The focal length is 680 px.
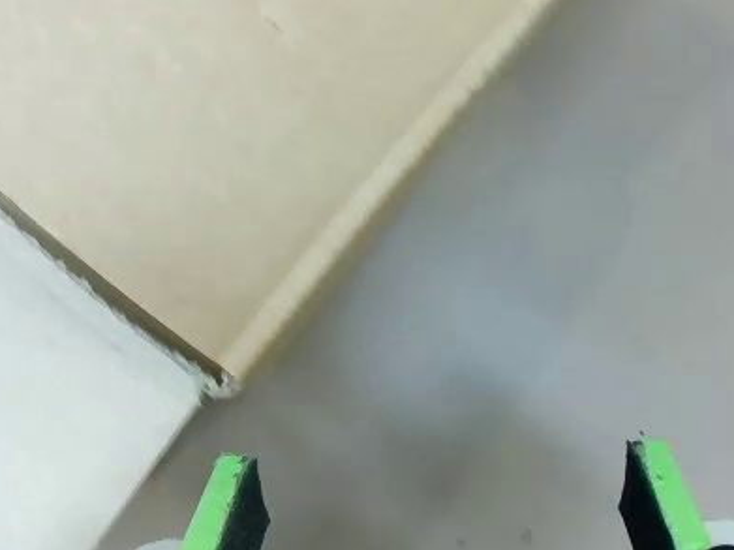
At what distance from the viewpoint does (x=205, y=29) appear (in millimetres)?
137

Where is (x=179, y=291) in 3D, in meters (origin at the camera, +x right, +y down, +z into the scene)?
(-0.039, 0.004, 0.139)

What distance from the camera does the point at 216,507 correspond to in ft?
0.418

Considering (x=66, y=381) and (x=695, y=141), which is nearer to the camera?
(x=66, y=381)

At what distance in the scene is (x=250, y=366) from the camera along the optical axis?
14.6 cm

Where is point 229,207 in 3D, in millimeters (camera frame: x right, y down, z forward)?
(-29, -14, 141)

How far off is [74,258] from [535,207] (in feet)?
0.596

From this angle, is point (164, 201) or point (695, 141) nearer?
point (164, 201)

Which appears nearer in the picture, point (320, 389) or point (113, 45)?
point (113, 45)

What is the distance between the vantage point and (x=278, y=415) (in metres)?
0.247

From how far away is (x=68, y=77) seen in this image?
0.129 m

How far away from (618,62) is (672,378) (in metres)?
0.137

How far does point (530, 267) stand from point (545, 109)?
0.217 feet

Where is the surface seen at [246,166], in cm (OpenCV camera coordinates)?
(-2.6, -2.3, 14.1)

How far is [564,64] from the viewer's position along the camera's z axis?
0.885ft

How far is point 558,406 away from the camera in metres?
0.254

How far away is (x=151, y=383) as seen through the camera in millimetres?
149

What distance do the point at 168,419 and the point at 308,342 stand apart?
105mm

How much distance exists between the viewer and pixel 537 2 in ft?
0.516

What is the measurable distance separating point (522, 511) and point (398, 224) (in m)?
0.121

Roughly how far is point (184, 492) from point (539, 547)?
139 mm
